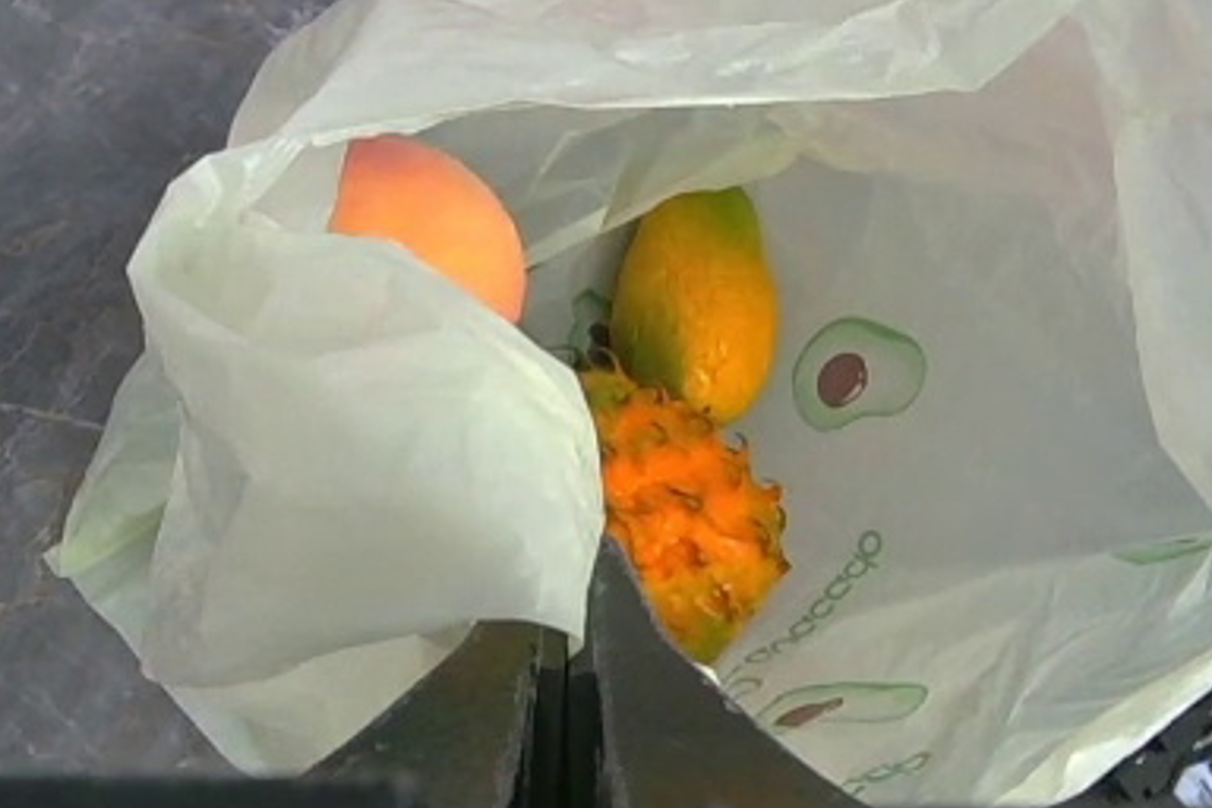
Input: dist the yellow mango-like fruit @ (695,291) to the green fruit @ (863,367), in metres? A rough figure will do. Just the number.
Output: 0.06
Input: What gripper opening do I need for the yellow mango-like fruit @ (695,291), in metres? A rough figure will do. Just the number.
Output: 0.05
Input: With the gripper opened to 0.057 m, will the green fruit @ (863,367) fit between the fingers? Answer yes or no.
Output: Yes.
Input: So how far away from us is the green fruit @ (863,367) in this picture, in metres? A rough figure will do. Just the number.
Output: 0.38
